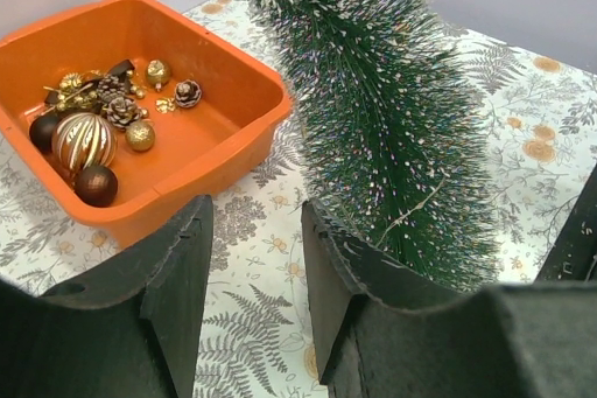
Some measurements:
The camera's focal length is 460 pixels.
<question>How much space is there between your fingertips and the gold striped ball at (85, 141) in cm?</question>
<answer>Around 43.6 centimeters, I'd say.</answer>
